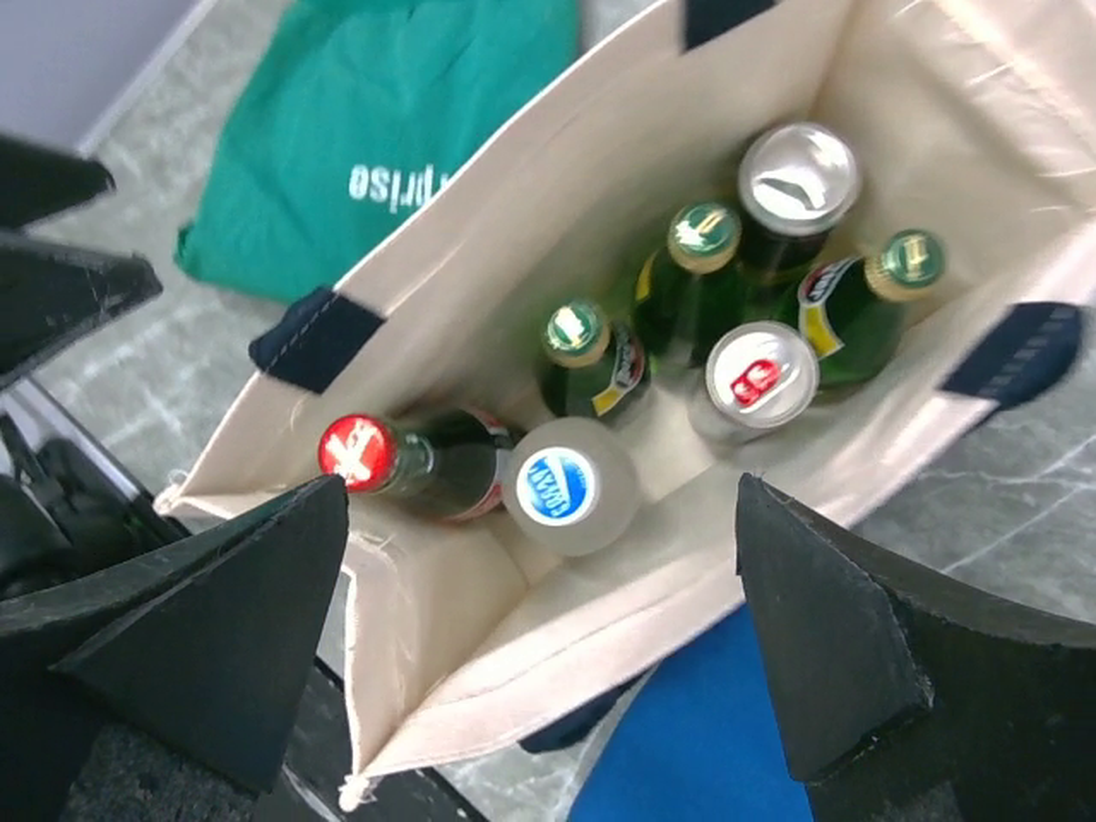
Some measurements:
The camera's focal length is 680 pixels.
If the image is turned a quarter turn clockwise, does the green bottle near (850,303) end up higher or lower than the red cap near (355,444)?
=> lower
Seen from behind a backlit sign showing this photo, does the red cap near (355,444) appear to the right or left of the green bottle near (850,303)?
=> right
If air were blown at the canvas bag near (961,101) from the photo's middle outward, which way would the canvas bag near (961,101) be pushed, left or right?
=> right
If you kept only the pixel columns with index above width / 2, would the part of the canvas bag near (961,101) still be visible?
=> yes
